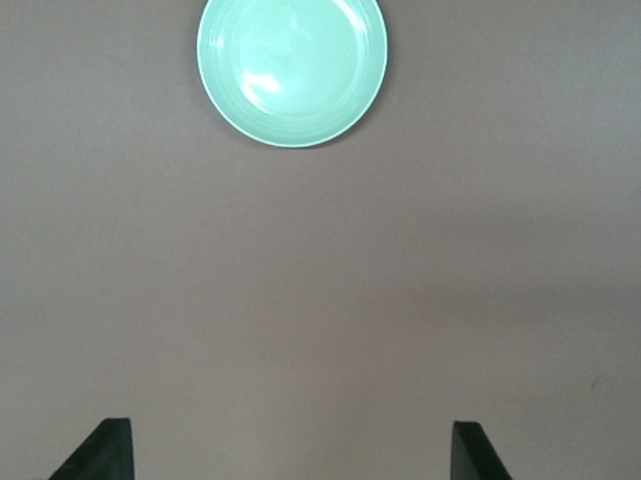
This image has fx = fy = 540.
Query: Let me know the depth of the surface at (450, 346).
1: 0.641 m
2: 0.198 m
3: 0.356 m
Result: 1
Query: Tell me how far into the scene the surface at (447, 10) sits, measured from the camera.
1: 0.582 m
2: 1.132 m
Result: 1
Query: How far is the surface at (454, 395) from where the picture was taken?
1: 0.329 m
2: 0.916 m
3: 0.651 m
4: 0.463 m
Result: 3
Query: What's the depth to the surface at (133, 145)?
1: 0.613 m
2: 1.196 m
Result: 1
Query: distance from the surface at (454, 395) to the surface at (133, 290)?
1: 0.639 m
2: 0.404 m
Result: 2
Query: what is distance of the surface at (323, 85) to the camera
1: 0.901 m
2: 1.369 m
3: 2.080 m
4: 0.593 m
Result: 4
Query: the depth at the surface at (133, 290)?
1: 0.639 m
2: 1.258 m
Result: 1
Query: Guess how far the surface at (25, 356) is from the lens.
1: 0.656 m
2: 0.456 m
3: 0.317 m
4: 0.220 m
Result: 1
